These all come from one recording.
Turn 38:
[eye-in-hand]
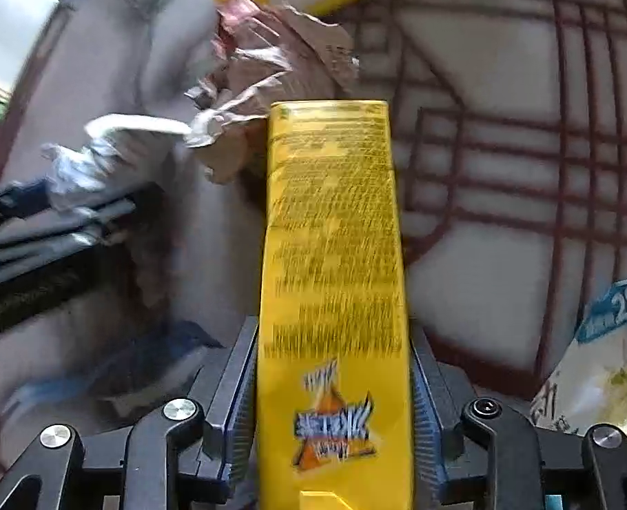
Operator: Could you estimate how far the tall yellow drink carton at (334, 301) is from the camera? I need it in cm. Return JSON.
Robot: {"estimate_cm": 10.7}
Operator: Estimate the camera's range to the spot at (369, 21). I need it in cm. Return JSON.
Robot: {"estimate_cm": 19.3}
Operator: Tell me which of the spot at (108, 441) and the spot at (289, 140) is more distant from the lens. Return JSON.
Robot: {"estimate": "spot at (289, 140)"}
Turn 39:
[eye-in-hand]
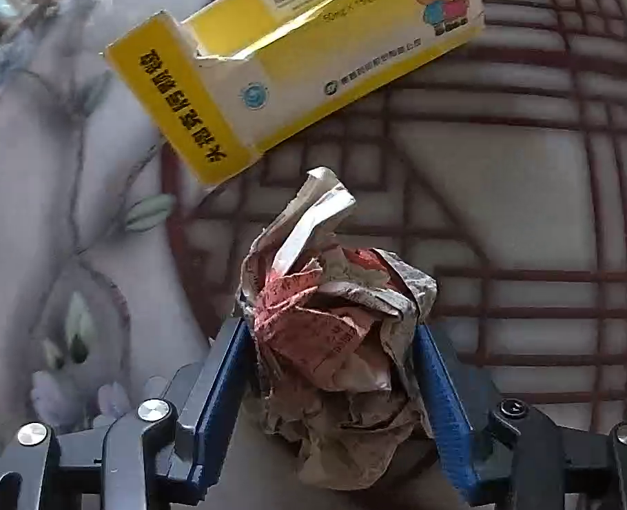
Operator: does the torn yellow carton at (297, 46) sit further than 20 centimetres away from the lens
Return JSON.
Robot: {"estimate": false}
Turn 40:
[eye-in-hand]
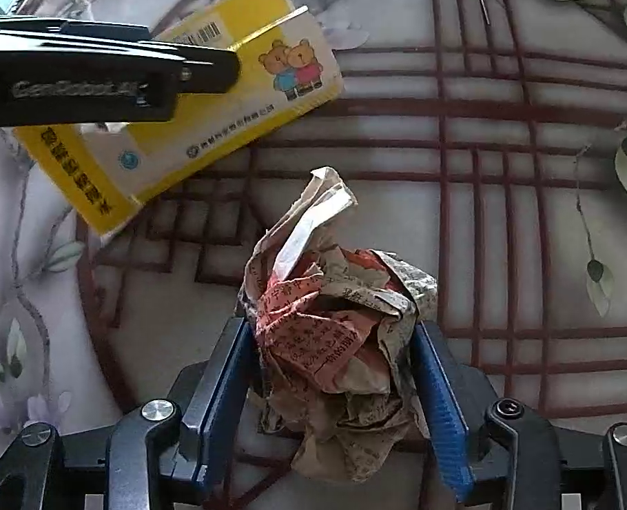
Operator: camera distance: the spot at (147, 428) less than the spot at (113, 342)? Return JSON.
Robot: {"estimate": true}
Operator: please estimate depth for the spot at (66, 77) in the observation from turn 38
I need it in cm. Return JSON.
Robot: {"estimate_cm": 26.8}
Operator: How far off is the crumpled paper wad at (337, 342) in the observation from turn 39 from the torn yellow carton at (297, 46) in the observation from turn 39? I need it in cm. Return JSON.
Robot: {"estimate_cm": 10.6}
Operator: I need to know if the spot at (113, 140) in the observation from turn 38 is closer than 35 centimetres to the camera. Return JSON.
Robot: {"estimate": true}
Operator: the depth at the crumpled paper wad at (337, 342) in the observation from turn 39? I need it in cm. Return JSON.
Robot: {"estimate_cm": 10.2}
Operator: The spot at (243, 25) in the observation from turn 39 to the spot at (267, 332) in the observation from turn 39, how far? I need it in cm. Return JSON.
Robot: {"estimate_cm": 13.1}
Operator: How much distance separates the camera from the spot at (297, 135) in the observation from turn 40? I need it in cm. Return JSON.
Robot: {"estimate_cm": 19.3}
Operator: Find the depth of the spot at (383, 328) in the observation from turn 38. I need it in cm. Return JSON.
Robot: {"estimate_cm": 10.4}
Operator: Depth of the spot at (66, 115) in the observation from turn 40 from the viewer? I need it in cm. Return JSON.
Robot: {"estimate_cm": 10.8}
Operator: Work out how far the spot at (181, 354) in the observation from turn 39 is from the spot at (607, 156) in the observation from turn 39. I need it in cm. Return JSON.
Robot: {"estimate_cm": 19.4}
